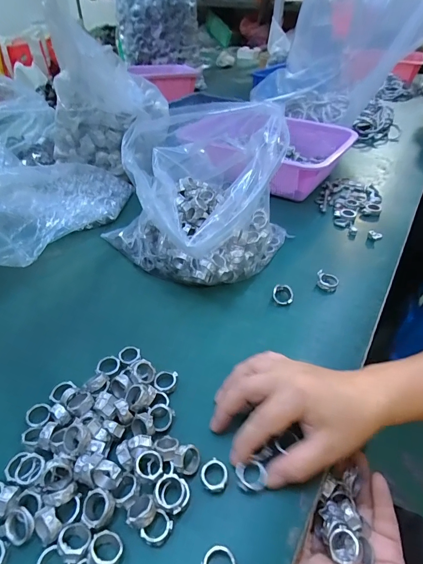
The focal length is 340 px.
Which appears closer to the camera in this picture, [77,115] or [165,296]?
[165,296]

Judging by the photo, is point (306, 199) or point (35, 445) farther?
point (306, 199)

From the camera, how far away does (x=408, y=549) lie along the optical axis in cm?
31.8

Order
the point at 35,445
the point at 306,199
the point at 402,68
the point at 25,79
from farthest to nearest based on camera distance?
1. the point at 25,79
2. the point at 402,68
3. the point at 306,199
4. the point at 35,445

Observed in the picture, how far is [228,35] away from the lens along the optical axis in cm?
241.8

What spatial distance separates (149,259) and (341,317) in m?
0.25

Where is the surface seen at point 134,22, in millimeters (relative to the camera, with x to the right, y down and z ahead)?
(-235, -798, 1045)

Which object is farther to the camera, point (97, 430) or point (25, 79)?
point (25, 79)

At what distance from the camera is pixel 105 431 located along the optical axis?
0.28 metres

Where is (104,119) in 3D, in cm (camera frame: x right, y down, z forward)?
(-17.2, -26.1, 54.3)

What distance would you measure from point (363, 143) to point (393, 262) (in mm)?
453

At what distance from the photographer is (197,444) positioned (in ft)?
1.00

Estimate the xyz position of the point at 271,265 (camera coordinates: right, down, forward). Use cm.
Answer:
(8.2, -2.3, 46.9)

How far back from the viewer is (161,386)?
32.8cm

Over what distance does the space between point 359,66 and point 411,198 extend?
35.45 inches

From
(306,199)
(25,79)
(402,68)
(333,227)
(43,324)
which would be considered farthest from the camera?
(25,79)

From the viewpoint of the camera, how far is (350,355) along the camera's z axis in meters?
0.36

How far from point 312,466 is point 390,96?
43.37 inches

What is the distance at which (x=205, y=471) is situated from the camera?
10.50 inches

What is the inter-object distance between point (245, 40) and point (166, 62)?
1.70 metres

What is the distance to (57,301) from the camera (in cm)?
42.1

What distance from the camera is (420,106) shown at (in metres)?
0.95

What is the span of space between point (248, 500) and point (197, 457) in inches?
1.94
